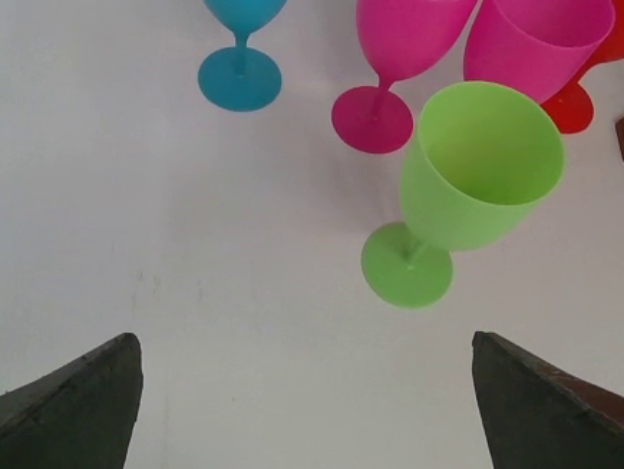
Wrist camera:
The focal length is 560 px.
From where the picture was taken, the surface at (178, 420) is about 37.5 cm away.
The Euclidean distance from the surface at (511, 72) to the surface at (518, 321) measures 19.1 cm.
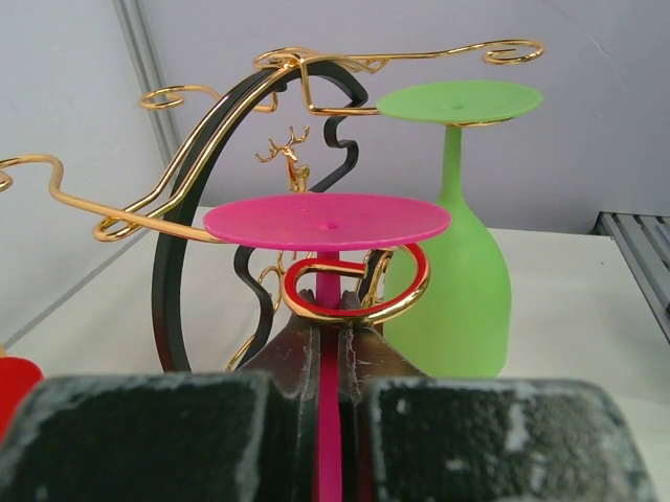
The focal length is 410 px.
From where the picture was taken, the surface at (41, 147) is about 51.2 cm away.
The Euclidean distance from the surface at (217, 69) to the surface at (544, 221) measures 57.5 cm.
